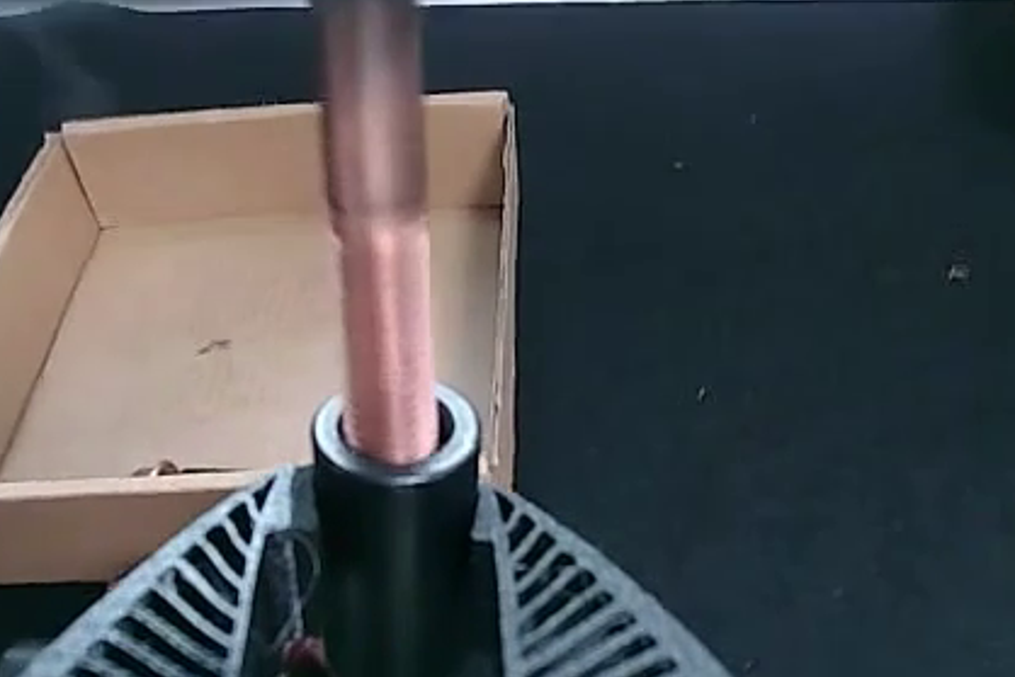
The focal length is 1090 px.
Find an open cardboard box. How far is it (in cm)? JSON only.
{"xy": [263, 141], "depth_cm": 39.8}
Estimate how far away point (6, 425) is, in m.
0.345
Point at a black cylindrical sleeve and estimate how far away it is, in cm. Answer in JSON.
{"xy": [387, 583], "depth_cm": 12.5}
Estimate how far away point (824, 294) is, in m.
0.356
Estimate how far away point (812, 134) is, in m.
0.418
